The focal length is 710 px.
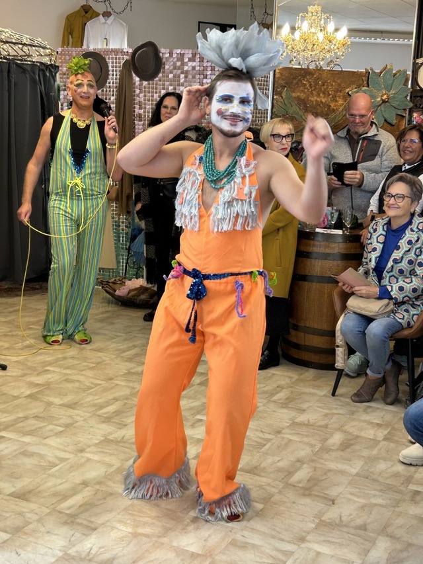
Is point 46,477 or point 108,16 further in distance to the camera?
point 108,16

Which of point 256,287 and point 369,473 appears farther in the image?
point 369,473

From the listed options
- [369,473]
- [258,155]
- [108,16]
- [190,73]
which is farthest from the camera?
[108,16]

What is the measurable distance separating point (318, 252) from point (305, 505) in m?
1.87

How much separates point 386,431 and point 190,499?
122cm

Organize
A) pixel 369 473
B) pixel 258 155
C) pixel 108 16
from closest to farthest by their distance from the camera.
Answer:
1. pixel 258 155
2. pixel 369 473
3. pixel 108 16

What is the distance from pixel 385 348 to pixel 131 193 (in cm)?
288

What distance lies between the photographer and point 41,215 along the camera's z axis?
6250 mm

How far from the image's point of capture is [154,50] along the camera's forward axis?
5055 mm

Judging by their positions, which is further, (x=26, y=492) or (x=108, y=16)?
(x=108, y=16)

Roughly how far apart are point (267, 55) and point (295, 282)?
215cm

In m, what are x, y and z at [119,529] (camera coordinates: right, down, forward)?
(-0.32, 0.85, 2.43)

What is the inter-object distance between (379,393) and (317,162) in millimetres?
2246

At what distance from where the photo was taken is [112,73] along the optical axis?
586 centimetres

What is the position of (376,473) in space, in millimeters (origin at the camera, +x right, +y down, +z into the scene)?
(690, 802, 2973)

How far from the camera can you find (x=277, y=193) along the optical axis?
235cm

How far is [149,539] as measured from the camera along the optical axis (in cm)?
238

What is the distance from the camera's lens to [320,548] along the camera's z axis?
2.38 metres

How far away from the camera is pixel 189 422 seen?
11.2 feet

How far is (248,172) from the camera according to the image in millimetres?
2381

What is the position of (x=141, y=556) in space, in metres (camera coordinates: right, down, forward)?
(-0.22, 0.88, 2.28)

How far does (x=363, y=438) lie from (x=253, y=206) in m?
1.50

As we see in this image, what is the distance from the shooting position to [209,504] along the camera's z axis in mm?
2523
